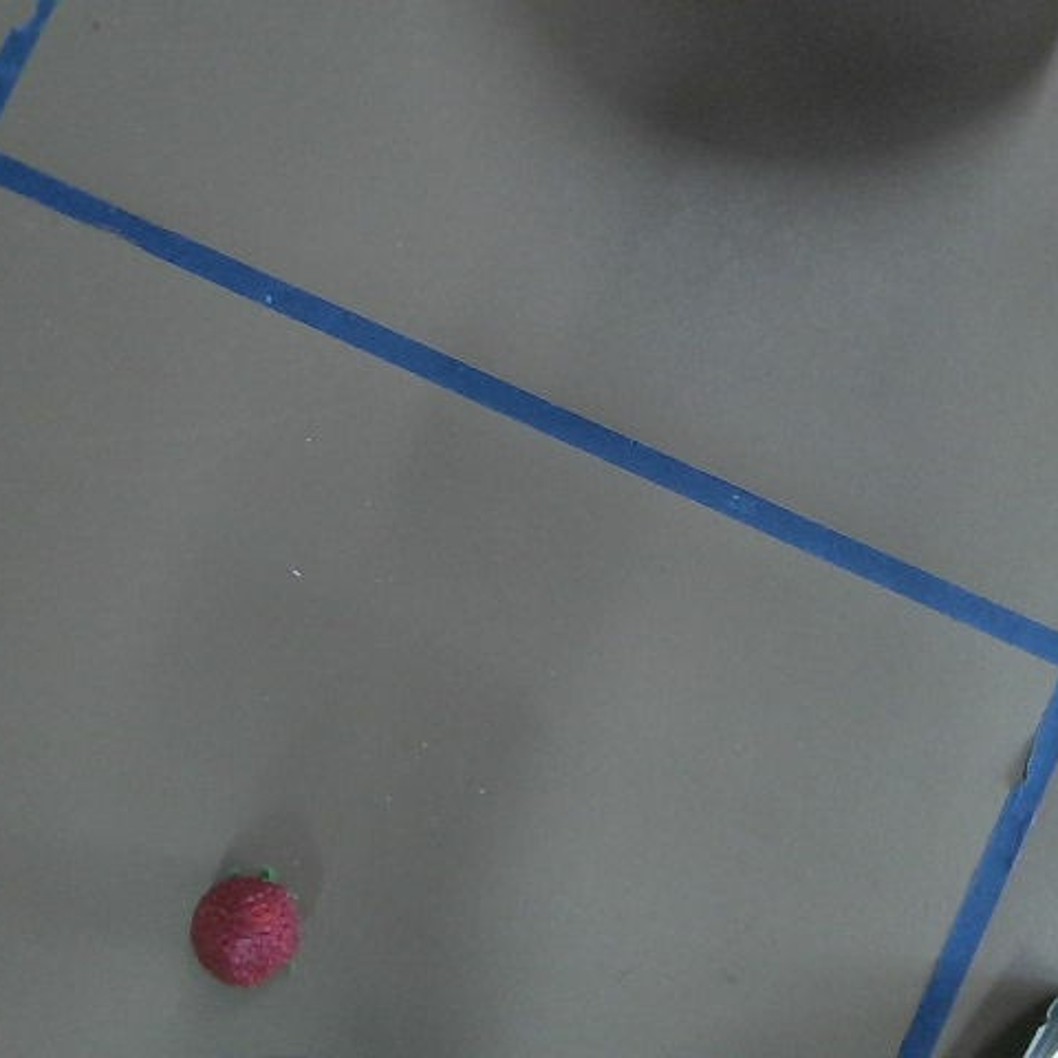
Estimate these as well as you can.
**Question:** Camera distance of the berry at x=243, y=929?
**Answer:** Approximately 29.3 cm

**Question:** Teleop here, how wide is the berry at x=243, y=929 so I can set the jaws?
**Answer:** Approximately 3.2 cm

